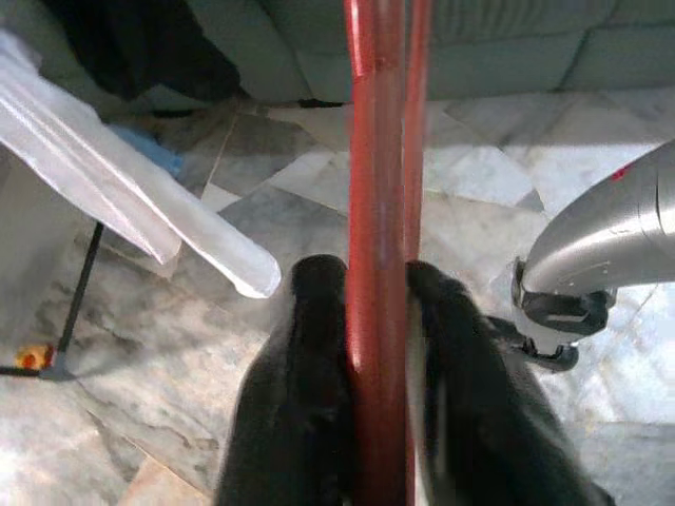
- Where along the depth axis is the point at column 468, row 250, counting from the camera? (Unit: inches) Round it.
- It's roughly 34 inches from the lens.
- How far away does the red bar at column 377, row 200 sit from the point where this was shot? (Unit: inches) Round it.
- I'd estimate 3 inches.
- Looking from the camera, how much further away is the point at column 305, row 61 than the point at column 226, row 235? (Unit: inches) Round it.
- Estimated 12 inches.
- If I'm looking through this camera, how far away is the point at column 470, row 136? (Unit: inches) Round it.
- Maybe 38 inches.
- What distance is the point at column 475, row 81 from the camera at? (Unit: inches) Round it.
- Close to 36 inches.
